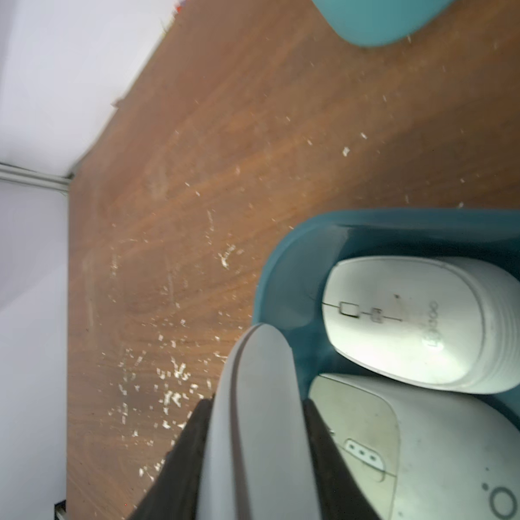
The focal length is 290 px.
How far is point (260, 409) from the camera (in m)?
0.075
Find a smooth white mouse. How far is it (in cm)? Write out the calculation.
Position in the image: (434, 322)
Opposite edges: (423, 386), (436, 259)
Size in pixels = √((436 − 423)² + (386 − 259)²) = 128 px
Physical size ≈ 5.4 cm
Depth = focal length × physical size ÷ size in pixels = 290 × 5.4 ÷ 128 = 12.2 cm
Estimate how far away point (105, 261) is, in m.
0.520
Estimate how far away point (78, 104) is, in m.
0.533
